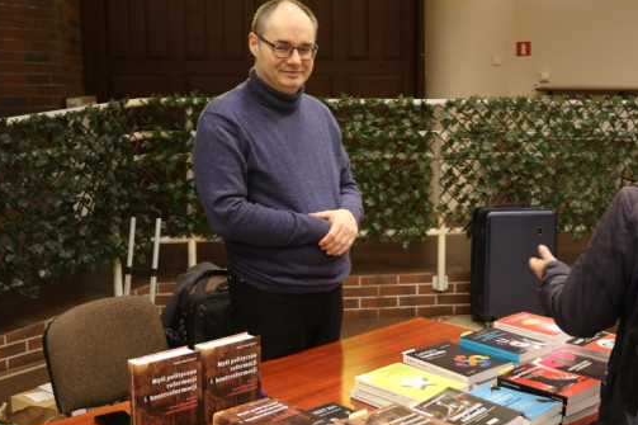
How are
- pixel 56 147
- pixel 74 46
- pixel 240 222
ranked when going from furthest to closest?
pixel 74 46
pixel 56 147
pixel 240 222

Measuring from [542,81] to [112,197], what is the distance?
575 cm

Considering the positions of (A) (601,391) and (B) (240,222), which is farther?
(B) (240,222)

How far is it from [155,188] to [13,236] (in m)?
1.06

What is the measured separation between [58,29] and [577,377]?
19.9ft

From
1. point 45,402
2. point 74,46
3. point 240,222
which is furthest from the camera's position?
point 74,46

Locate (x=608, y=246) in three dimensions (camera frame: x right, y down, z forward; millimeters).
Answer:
(571, 68, 1537)

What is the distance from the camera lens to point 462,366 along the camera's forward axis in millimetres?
2042

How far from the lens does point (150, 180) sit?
5342 mm

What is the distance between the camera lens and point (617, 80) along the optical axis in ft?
28.7

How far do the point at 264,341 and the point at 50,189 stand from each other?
8.66ft

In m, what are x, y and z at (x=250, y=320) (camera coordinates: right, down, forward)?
(-0.21, 0.33, 2.46)

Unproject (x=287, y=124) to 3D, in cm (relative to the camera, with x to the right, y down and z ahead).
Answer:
(-9, -27, 246)

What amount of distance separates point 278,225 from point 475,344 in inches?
25.9

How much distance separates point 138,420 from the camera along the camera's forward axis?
169cm

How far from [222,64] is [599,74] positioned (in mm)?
4176

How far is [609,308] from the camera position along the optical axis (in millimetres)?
1579

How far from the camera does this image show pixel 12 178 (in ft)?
14.5

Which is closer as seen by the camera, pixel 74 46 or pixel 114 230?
pixel 114 230

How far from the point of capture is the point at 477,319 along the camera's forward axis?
518cm

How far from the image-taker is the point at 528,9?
8990mm

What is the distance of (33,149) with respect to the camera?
178 inches

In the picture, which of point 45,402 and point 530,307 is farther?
point 530,307
